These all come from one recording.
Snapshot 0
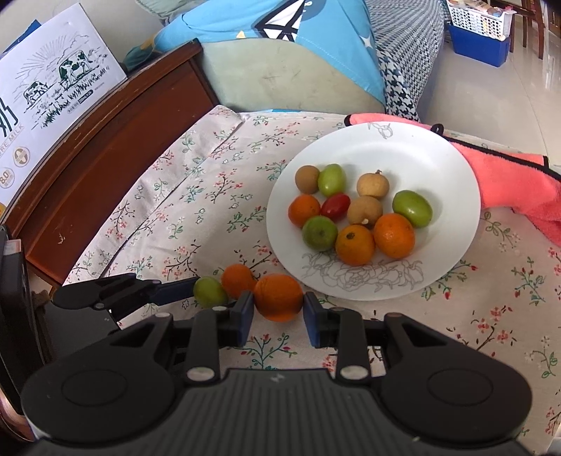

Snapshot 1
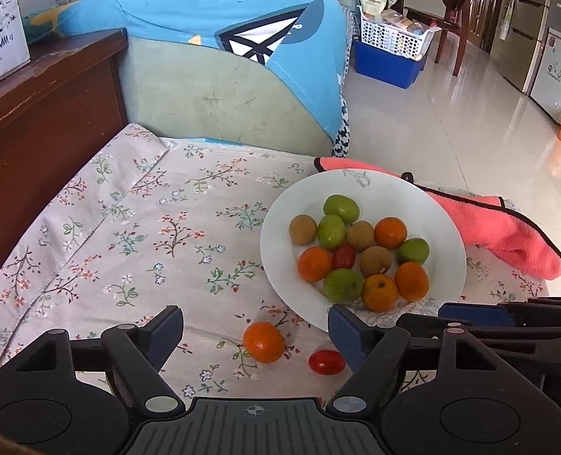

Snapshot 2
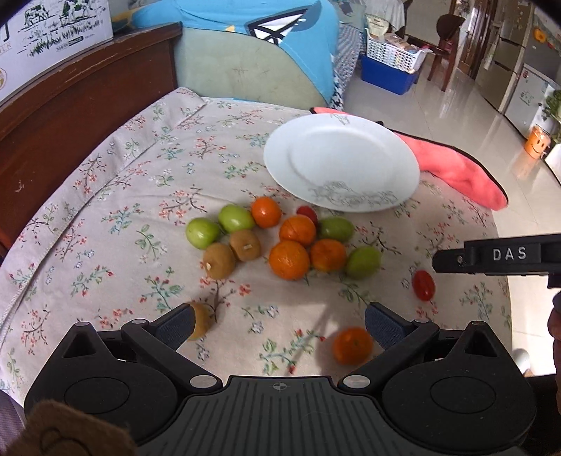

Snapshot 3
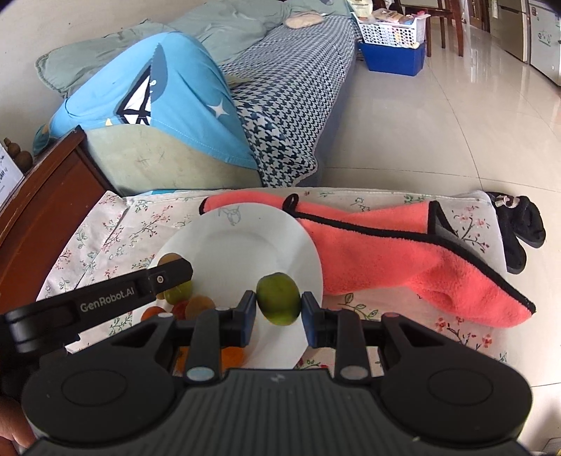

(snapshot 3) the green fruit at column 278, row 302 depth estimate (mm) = 132
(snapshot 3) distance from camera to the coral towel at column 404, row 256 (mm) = 171
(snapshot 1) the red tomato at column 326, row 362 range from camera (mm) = 218
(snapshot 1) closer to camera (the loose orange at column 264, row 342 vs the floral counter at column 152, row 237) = loose orange
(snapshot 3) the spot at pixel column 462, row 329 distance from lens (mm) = 160
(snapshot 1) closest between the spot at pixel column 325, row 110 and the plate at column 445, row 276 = plate at column 445, row 276
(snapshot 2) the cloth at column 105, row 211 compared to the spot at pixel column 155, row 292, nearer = spot at pixel column 155, row 292
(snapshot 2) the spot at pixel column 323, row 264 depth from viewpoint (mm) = 221
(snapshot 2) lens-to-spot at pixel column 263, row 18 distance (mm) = 329
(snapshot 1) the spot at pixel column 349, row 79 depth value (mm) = 1616
